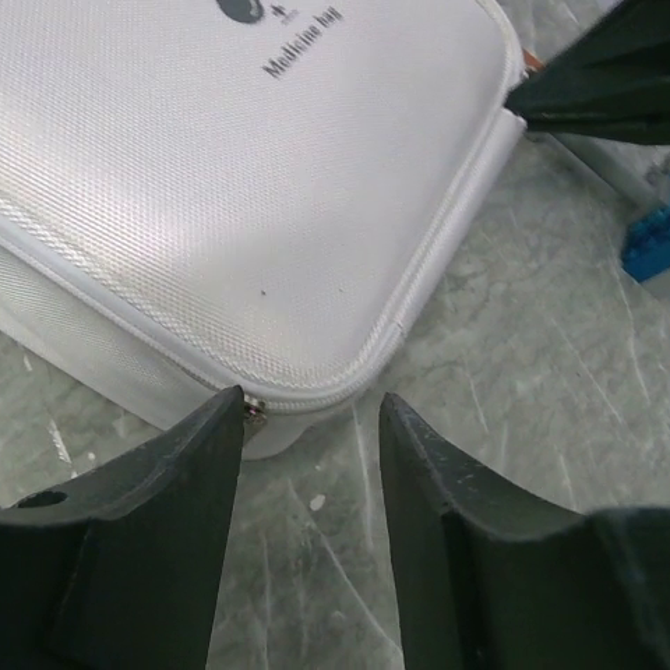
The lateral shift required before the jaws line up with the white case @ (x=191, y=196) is 3.7 centimetres left.
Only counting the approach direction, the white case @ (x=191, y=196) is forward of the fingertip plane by 5.7 centimetres.
